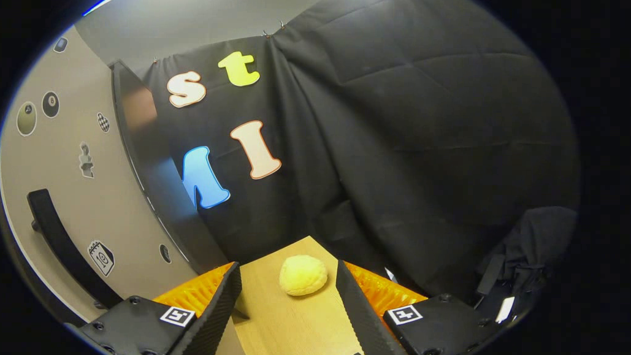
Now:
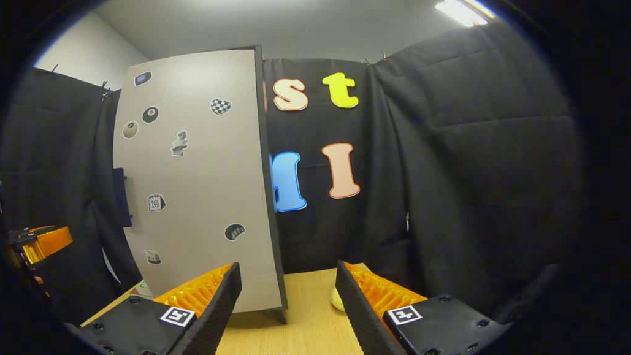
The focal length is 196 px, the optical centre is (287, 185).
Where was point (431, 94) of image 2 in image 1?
[335, 50]
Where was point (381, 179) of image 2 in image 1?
[301, 147]
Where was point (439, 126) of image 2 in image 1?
[349, 80]
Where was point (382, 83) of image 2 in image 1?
[283, 50]
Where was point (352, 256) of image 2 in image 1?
[298, 231]
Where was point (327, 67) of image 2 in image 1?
[222, 50]
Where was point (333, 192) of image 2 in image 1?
[254, 174]
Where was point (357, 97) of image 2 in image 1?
[258, 71]
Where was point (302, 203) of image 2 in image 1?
[226, 194]
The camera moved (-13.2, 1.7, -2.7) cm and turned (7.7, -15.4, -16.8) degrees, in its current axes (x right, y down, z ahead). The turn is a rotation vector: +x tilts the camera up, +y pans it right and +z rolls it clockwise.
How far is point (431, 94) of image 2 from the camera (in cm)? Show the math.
Match in image 1: (335, 50)
Lens distortion: too large to triangulate
Estimated depth ≈ 66.0 cm
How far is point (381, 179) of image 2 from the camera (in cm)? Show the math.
Match in image 1: (301, 147)
Lens distortion: too large to triangulate
Estimated depth ≈ 90.8 cm
